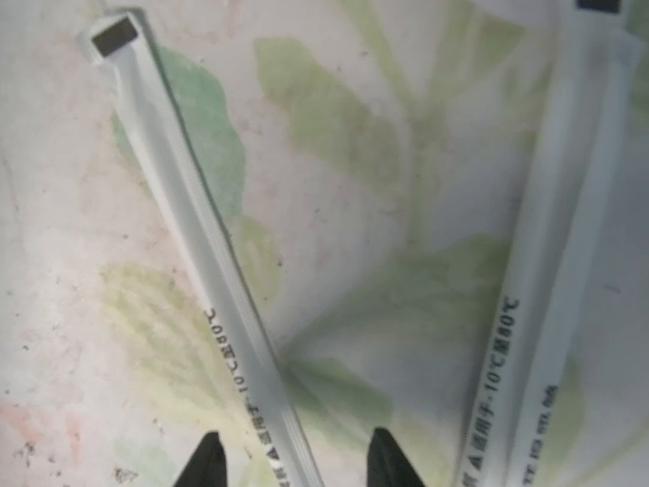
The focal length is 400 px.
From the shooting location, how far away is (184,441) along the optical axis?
118 mm

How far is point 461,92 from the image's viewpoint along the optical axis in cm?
10.0

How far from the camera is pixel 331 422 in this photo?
0.392ft

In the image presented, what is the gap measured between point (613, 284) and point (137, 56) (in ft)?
0.443

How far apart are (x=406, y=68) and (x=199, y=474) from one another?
0.095 metres

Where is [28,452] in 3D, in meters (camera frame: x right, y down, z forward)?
(-0.091, 0.059, 0.116)

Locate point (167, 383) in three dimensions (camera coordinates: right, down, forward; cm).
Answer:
(-4.6, 3.8, 11.4)

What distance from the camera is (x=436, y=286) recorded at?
112 millimetres

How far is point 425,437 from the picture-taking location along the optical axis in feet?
0.401

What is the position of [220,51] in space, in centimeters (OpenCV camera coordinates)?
(-2.6, -4.4, 9.3)

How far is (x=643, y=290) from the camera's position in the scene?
0.116 meters

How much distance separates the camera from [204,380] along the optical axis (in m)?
0.114

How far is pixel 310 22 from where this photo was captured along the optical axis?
0.306ft

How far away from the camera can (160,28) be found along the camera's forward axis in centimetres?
9.1

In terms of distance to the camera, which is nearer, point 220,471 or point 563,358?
point 220,471

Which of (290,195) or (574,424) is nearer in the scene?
(290,195)

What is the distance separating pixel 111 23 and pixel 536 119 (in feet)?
0.350

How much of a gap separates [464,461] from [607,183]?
0.262 ft

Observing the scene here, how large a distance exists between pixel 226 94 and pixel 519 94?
72 mm

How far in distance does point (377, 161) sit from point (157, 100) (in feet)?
0.189

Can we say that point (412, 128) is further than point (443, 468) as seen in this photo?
No
